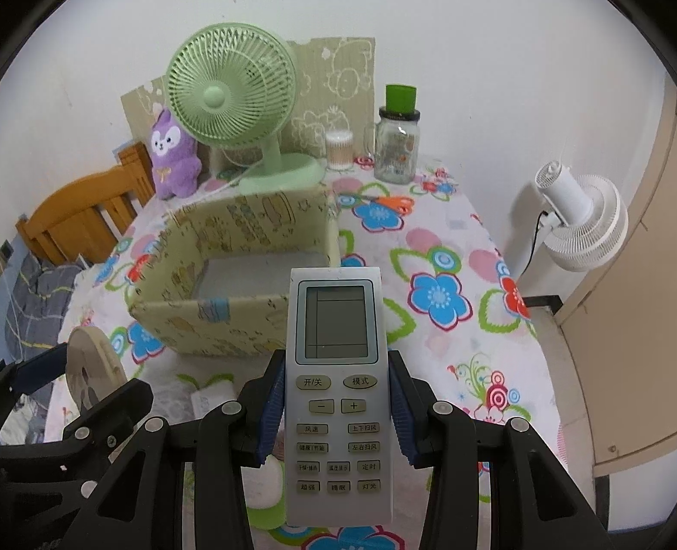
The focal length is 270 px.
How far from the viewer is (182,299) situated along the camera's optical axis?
0.274 metres

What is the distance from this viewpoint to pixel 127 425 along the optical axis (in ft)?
0.223

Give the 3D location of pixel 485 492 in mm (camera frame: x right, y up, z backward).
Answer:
(128, -183, -142)

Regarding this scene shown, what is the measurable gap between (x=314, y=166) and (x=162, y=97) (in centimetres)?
41.5

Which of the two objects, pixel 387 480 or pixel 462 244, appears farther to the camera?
pixel 462 244

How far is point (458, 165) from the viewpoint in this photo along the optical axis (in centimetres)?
57.7

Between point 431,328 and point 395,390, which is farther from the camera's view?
point 431,328

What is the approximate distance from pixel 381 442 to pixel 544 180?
2.173 ft

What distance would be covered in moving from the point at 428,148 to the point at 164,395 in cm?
66.9

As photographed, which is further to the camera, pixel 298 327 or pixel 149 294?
pixel 149 294

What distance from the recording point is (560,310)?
0.982 m

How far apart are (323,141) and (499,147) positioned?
1.446ft

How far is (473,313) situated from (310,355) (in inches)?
9.62

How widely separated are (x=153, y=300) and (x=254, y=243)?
147mm

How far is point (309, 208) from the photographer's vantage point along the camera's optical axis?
0.297 meters

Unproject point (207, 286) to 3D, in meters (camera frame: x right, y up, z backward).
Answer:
(-0.168, -0.013, -0.311)

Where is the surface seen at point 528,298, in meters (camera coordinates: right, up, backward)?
(0.925, -0.097, -1.044)

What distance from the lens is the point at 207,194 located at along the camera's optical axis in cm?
49.2

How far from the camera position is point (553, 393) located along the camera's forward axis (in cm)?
20.2

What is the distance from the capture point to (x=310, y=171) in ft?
1.576

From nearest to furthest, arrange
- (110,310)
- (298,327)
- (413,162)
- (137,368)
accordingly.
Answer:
1. (298,327)
2. (137,368)
3. (110,310)
4. (413,162)

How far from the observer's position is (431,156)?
561mm

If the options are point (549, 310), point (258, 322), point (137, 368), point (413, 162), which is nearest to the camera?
point (258, 322)
